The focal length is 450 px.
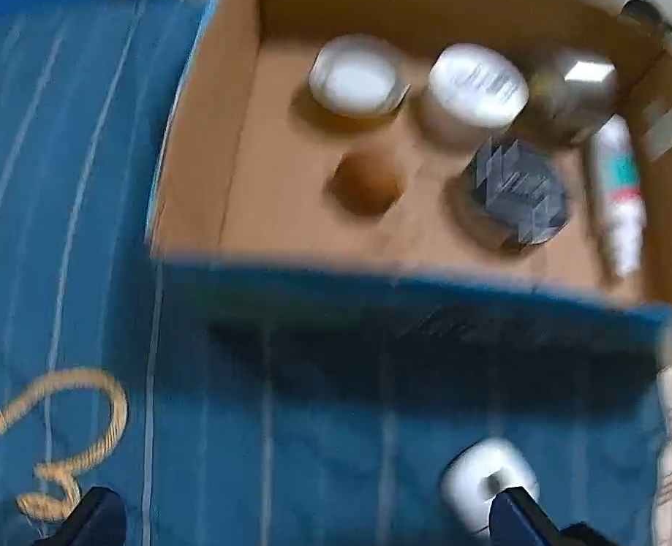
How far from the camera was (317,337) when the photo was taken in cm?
24.2

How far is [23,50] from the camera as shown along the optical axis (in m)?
0.290

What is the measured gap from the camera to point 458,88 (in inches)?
10.87

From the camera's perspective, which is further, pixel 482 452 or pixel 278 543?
pixel 482 452

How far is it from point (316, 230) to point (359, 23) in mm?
175

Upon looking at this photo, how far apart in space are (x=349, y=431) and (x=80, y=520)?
0.549 feet

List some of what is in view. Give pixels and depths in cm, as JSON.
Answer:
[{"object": "white case", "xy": [485, 484], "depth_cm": 21.4}]

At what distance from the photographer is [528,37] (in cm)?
29.5

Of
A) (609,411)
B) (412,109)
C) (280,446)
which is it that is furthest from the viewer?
(412,109)

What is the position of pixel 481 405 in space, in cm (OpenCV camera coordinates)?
(8.5, 7.3, 24.0)

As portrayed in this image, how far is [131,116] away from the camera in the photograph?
0.280 metres

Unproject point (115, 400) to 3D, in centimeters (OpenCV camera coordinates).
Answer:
(-12.1, 6.6, 21.8)

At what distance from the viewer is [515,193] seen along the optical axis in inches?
10.21

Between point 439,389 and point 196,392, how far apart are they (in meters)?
0.134

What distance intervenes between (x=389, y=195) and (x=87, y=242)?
0.183 m

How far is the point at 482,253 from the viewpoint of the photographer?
0.897 ft

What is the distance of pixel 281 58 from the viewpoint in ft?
1.029
